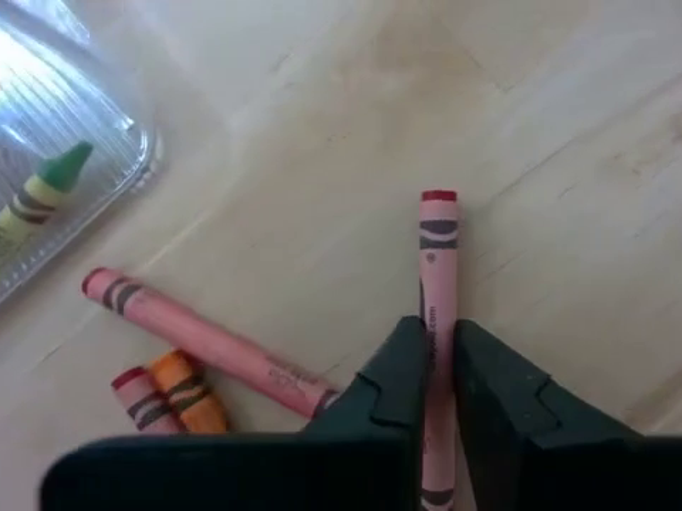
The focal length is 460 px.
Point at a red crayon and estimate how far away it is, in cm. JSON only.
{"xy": [220, 348], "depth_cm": 11.2}
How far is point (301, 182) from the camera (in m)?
0.113
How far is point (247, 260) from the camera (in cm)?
11.4
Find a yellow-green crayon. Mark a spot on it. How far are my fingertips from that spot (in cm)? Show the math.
Where the fingertips would meet: at (443, 340), depth ≈ 11.0 cm
Yellow-green crayon: at (22, 217), depth ≈ 12.0 cm
Forward = object depth - fingertip depth = 12.0 - 11.0 = 1.0 cm
Right of the fingertips ≈ -11.0 cm
Down from the fingertips ≈ -3.0 cm
Total distance = √(forward² + right² + down²) = √(1.0² + (-11.0)² + (-3.0)²) = 11.4 cm
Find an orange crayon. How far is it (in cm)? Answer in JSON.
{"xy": [195, 403], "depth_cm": 10.9}
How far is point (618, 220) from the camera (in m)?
0.104
